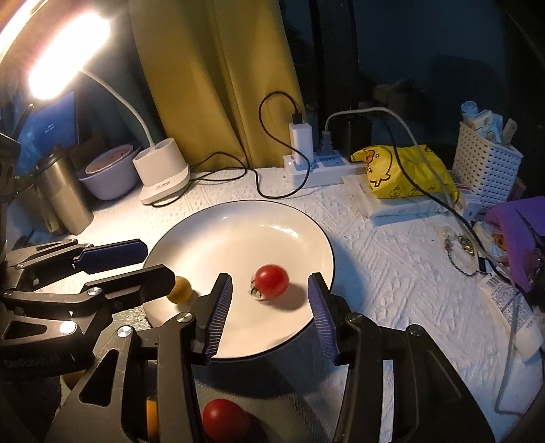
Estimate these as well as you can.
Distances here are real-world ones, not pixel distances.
Based on this photo, what's the distance between the spot at pixel x=292, y=351 and the spot at pixel x=321, y=104? 36.6 cm.
Determine whether the spot at pixel x=292, y=63 or the spot at pixel x=292, y=351 is closer to the camera. The spot at pixel x=292, y=351.
Please give distance of the spot at pixel x=323, y=138 from the spot at pixel x=365, y=231. 16.7 cm.
Which of these is closer to the viewer: the spot at pixel x=321, y=104 or the spot at pixel x=365, y=231? The spot at pixel x=365, y=231.
How far off is the spot at pixel x=373, y=66 from whoever took this picture? 26.5 cm.
From the camera, how far is the spot at pixel x=277, y=139? 29.7 cm.
How far back from the lens is the spot at pixel x=323, y=138? 30.6 cm.
